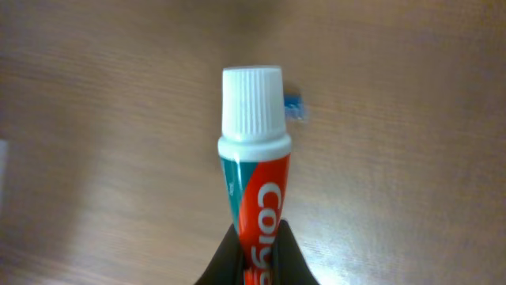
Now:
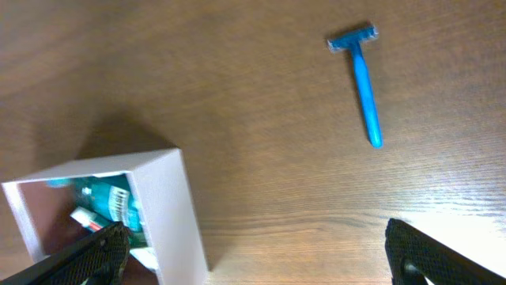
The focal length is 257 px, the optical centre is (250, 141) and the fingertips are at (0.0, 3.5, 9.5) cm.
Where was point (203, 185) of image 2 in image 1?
[24, 205]
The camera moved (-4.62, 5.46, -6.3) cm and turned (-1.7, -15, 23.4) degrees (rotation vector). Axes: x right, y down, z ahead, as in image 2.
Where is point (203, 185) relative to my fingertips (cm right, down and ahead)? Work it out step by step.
Same point in image 1: (24, 205)
Lens distortion: small
Without the rotation = (24, 205) rotated by (1.7, 15, -23.4) degrees = (156, 247)
Disparity in y = 247 - 185 = 62 px
Pixels from centre = 247 - 141 = 106 px
Depth = (focal length × move down - pixels from centre × move ahead) / disparity = (257 × 5.46 - 106 × (-6.3)) / 62 = (1403.22 - (-667.8)) / 62 = 2071.02 / 62 = 33.4 cm
Right of the camera = (x - centre x) × depth / focal length = (203 - 250) × 33.4 / 257 = -6.1 cm
Down from the camera = (y - centre y) × depth / focal length = (185 - 141) × 33.4 / 257 = 5.7 cm
From the fingertips = (right, down, depth) - fingertips = (-6.1, 5.7, 33.4) - (0.0, 3.5, 9.5) = (-6.1, 2.2, 23.9) cm
Between the fingers? no
